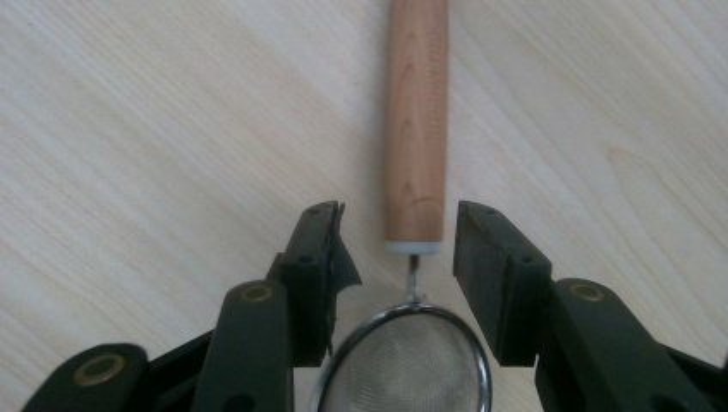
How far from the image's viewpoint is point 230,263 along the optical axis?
14.7cm

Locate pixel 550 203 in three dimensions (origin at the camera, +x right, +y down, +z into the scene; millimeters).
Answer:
(78, -1, 155)

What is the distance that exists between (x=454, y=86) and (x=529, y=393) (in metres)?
0.14

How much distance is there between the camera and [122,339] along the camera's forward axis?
146 mm

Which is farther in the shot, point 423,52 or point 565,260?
point 565,260

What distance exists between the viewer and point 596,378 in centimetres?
5.1

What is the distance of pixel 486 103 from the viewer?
15.1 cm

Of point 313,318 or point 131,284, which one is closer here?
point 313,318

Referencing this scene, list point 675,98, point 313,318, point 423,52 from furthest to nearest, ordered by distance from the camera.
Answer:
point 675,98, point 423,52, point 313,318

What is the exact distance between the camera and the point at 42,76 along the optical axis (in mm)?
137

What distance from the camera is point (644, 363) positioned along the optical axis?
52mm

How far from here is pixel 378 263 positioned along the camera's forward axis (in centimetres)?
15.2

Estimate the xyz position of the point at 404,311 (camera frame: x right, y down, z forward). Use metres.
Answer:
(0.013, 0.034, 0.121)

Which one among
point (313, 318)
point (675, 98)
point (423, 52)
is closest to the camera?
point (313, 318)

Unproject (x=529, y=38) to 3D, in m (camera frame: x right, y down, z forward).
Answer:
(0.067, -0.067, 0.149)

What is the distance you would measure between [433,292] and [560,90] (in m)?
0.10

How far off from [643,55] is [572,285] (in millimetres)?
137

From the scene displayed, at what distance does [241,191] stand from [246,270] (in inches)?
1.24

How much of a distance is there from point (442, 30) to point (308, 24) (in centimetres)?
5.1

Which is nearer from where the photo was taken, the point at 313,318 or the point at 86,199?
the point at 313,318

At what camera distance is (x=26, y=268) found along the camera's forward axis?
142 mm

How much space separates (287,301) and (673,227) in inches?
6.85

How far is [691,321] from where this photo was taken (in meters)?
0.16
